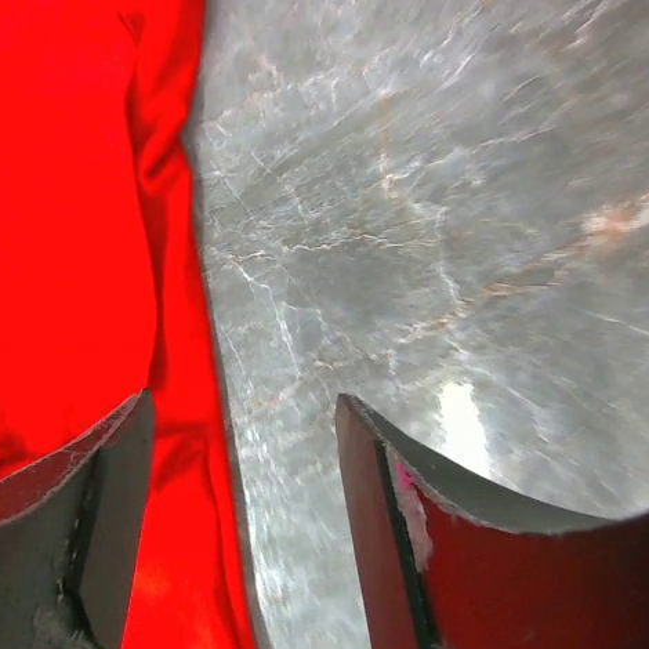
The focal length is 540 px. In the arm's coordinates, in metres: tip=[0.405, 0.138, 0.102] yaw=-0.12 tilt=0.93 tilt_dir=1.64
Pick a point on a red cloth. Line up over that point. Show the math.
Red cloth: pixel (7, 279)
Where the gripper would land: (295, 388)
Error right in the picture ≈ -0.129 m
Error up in the picture ≈ 0.049 m
Picture right, in the arm's axes = (cos(yaw), sin(yaw)) = (cos(-0.12), sin(-0.12)) = (0.993, -0.120)
Picture up, in the arm's axes = (-sin(yaw), cos(yaw)) = (0.120, 0.993)
Move = error right × picture right + error up × picture up = -0.129 × (0.993, -0.120) + 0.049 × (0.120, 0.993) = (-0.122, 0.064) m
Goal = tip + move = (0.405, 0.138) + (-0.122, 0.064) = (0.283, 0.202) m
Length of the move = √((-0.122)² + 0.064²) = 0.138 m
Already lined up (within 0.02 m)? 0.138 ≥ 0.02, so no
